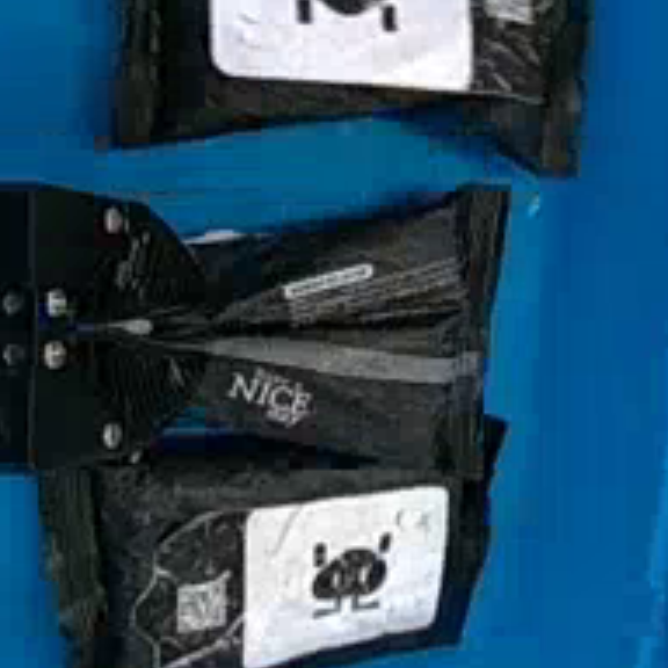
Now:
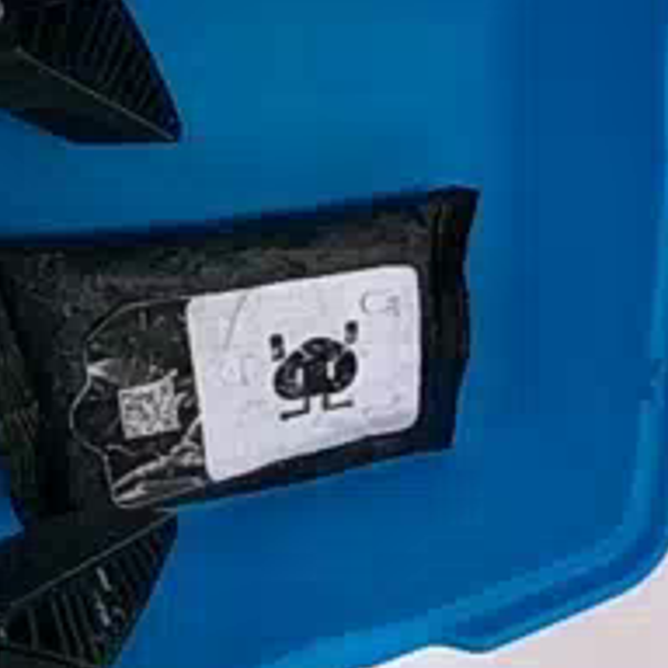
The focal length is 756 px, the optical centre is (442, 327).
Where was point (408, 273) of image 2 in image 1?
[441, 493]
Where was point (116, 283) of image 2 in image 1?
[191, 495]
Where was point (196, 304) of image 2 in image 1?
[256, 515]
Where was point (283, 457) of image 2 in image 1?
[310, 650]
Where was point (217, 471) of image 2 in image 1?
[250, 662]
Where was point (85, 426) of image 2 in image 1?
[144, 618]
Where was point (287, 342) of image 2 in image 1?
[328, 550]
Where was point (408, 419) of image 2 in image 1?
[425, 620]
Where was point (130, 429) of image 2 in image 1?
[182, 624]
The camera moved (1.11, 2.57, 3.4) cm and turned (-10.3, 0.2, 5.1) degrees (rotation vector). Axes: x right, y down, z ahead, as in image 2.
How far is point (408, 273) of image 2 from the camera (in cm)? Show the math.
Match in image 1: (441, 493)
Lens distortion: small
Corrected for the turn = (441, 493) rotated by (10.3, -0.2, -5.1) degrees = (447, 354)
Parallax in y = 354 - 273 = 81 px
Pixels from centre = 354 - 327 = 27 px
Depth = (focal length * move down - pixels from centre * move ahead) / parallax = (756 * 2.57 - 27 * 3.4) / 81 = (1942.92 - 91.8) / 81 = 1851.12 / 81 = 22.9 cm
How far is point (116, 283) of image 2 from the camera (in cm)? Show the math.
Match in image 1: (191, 495)
Lens distortion: small
Corrected for the turn = (191, 495) rotated by (10.3, -0.2, -5.1) degrees = (204, 378)
Parallax in y = 378 - 283 = 95 px
Pixels from centre = 378 - 327 = 51 px
Depth = (focal length * move down - pixels from centre * move ahead) / parallax = (756 * 2.57 - 51 * 3.4) / 95 = (1942.92 - 173.4) / 95 = 1769.52 / 95 = 18.6 cm
